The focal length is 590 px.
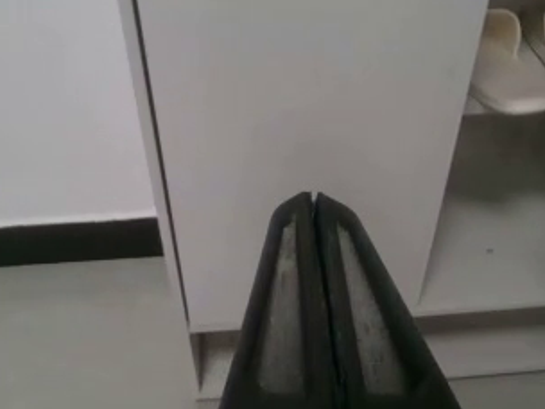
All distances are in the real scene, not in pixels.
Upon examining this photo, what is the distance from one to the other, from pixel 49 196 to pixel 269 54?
1.764 feet

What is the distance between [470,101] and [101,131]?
0.477 m

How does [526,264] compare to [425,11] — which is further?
[526,264]

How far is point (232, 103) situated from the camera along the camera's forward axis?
46.0 centimetres

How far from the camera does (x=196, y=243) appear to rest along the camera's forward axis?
1.788 feet

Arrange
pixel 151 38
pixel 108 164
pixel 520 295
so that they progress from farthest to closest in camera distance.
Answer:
1. pixel 108 164
2. pixel 520 295
3. pixel 151 38

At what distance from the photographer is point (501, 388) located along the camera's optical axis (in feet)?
2.509

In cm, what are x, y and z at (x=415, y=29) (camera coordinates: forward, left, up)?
(44.8, -10.6, 13.0)

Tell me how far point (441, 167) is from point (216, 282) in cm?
24.1

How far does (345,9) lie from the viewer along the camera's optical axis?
1.408 feet

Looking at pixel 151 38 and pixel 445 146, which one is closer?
pixel 151 38

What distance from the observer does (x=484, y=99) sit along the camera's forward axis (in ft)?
1.888

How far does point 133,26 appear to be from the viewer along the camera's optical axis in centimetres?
40.4

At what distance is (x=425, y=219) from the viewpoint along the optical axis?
1.886ft

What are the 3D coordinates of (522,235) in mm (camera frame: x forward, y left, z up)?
(761, -323, -41)

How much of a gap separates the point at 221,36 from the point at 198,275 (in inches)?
9.52

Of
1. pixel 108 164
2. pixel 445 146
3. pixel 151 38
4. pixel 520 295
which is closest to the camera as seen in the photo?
pixel 151 38

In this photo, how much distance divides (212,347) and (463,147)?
466 mm

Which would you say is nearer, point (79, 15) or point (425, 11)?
point (425, 11)

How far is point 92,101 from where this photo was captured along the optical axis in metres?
0.772

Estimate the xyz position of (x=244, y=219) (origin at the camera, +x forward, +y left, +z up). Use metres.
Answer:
(0.537, 0.026, -0.014)

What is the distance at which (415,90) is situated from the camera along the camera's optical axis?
1.577ft

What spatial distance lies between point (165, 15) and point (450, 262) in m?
0.476
